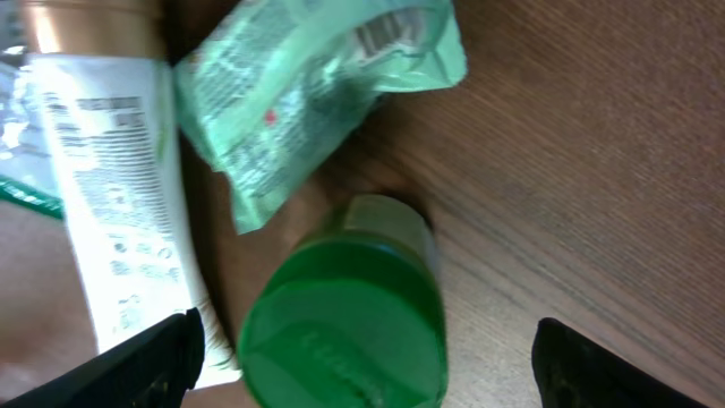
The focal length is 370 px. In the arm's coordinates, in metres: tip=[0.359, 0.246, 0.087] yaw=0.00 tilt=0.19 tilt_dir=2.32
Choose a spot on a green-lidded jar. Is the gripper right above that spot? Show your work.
Green-lidded jar: at (341, 347)
Going straight down, the gripper lands at: (362, 320)
Gap right in the picture ≈ -0.006 m
Gap up in the picture ≈ -0.010 m
Picture right, in the arm's axes = (cos(yaw), sin(yaw)) = (cos(0.00), sin(0.00)) = (1.000, 0.000)
Picture up, in the arm's axes = (-sin(yaw), cos(yaw)) = (0.000, 1.000)
Move = gap right × picture right + gap up × picture up = -0.006 × (1.000, 0.000) + (-0.010) × (0.000, 1.000) = (-0.006, -0.010) m
Target = tip + move = (0.359, 0.246) + (-0.006, -0.010) = (0.353, 0.236) m
Distance to move = √((-0.006)² + (-0.010)²) = 0.012 m
Lined up (within 0.02 m)? 0.012 < 0.02, so yes
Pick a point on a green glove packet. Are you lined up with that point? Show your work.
Green glove packet: at (283, 79)
Going straight down, the gripper lands at: (362, 320)
Gap right in the picture ≈ -0.036 m
Gap up in the picture ≈ 0.065 m
Picture right, in the arm's axes = (cos(yaw), sin(yaw)) = (cos(0.00), sin(0.00)) = (1.000, 0.000)
Picture up, in the arm's axes = (-sin(yaw), cos(yaw)) = (0.000, 1.000)
Move = gap right × picture right + gap up × picture up = -0.036 × (1.000, 0.000) + 0.065 × (0.000, 1.000) = (-0.036, 0.065) m
Target = tip + move = (0.359, 0.246) + (-0.036, 0.065) = (0.323, 0.311) m
Distance to move = √((-0.036)² + 0.065²) = 0.074 m
Lined up (within 0.02 m)? 0.074 ≥ 0.02, so no
